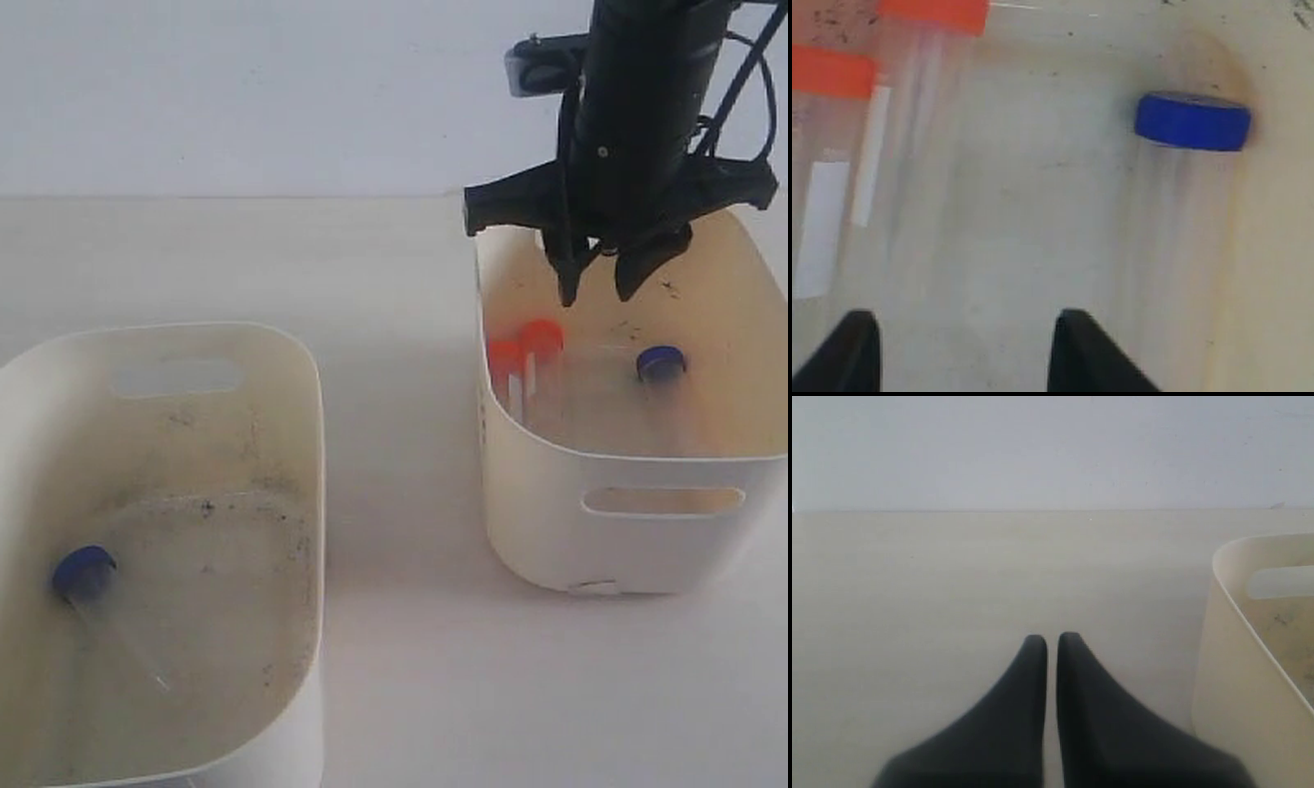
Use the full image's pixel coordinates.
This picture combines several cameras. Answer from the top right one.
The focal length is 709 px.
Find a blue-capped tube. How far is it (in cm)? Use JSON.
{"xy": [1194, 120], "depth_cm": 21.7}
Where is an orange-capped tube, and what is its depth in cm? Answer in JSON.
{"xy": [814, 66], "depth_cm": 21.4}
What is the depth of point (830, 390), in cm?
8.8
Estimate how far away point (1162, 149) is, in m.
0.243
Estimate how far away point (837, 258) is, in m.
0.242
